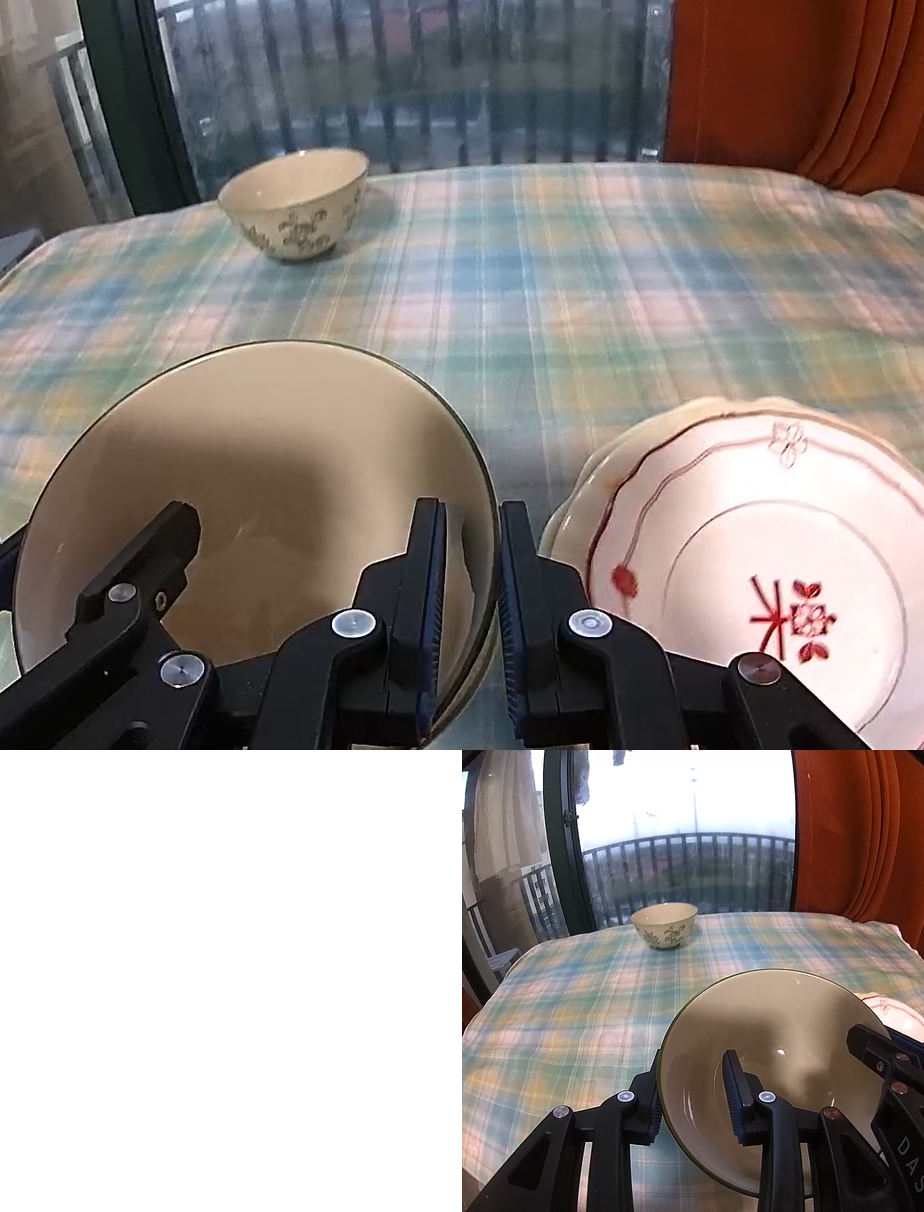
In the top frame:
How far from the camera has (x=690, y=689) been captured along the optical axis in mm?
67

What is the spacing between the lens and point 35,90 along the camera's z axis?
0.682 meters

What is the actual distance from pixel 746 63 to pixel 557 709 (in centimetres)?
60.5

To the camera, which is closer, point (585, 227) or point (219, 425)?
point (219, 425)

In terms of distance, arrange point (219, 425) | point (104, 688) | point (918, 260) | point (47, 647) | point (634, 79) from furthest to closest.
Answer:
point (634, 79)
point (918, 260)
point (219, 425)
point (47, 647)
point (104, 688)

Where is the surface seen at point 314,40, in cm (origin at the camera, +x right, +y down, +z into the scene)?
(-18.8, -42.7, 59.0)

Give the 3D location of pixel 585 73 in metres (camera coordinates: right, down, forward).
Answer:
(0.156, -0.382, 0.612)

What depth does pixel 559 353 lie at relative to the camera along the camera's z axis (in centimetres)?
33.7

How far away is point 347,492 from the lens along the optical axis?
164mm

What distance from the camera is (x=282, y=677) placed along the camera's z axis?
64 millimetres

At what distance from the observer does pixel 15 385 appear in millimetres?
342

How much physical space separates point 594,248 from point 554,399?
17.6cm

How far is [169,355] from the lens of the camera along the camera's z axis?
0.359 m

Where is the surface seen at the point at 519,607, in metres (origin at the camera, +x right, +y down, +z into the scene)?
(0.009, 0.038, 0.084)

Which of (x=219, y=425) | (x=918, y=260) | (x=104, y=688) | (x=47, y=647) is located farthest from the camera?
(x=918, y=260)

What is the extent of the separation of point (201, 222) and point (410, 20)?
35.2 centimetres

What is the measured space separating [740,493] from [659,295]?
0.199m

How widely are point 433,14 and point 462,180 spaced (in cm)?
25.2

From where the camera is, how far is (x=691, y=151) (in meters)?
0.544

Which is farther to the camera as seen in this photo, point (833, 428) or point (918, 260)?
point (918, 260)

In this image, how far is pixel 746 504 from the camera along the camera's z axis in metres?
0.212

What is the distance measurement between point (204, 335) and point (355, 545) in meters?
0.272

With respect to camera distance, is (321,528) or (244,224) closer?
(321,528)
